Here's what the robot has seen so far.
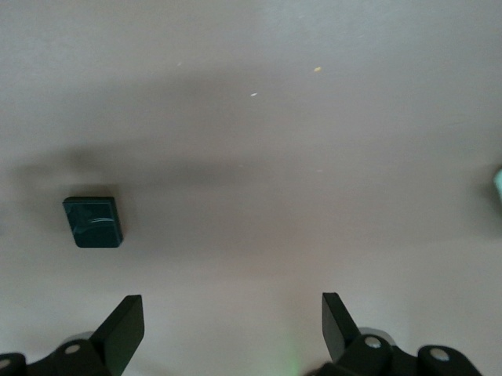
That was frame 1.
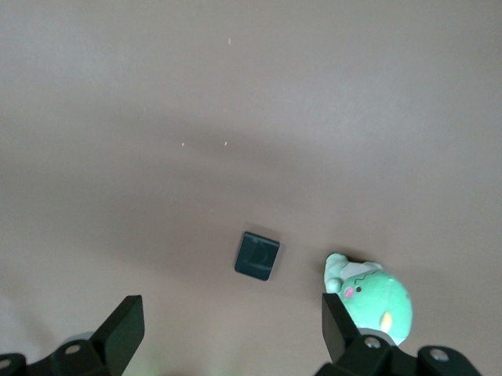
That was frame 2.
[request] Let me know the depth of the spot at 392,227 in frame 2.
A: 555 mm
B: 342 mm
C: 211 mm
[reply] A: 555 mm
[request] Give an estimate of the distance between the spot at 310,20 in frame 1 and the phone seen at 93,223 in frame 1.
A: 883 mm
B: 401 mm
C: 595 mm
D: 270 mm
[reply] B: 401 mm
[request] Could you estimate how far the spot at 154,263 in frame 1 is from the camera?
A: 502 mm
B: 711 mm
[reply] A: 502 mm
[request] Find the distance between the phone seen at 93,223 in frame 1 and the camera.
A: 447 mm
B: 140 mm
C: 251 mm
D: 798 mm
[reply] A: 447 mm
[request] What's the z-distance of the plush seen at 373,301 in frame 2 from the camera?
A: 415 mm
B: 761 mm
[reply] A: 415 mm
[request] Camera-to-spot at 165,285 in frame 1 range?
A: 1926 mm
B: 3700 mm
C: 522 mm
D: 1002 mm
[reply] C: 522 mm
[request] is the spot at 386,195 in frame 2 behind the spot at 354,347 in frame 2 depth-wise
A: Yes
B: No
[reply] A: Yes
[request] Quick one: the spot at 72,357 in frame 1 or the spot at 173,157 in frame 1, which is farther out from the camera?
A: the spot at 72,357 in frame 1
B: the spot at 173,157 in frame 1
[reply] B: the spot at 173,157 in frame 1
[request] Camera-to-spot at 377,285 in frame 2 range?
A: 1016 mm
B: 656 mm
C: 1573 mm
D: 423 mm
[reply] D: 423 mm
